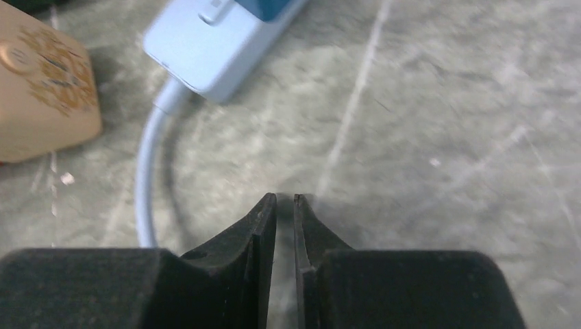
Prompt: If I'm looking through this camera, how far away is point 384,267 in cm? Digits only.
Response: 3.2

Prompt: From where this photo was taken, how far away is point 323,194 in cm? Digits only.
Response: 15.3

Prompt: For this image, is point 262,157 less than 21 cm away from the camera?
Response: yes

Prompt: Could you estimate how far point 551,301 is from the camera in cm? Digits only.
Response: 13.8

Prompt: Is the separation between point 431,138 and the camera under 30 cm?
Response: yes

